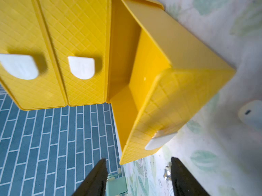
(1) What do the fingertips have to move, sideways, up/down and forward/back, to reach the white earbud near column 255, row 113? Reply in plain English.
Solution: Shift 0.080 metres right, 0.044 metres up and 0.003 metres forward.
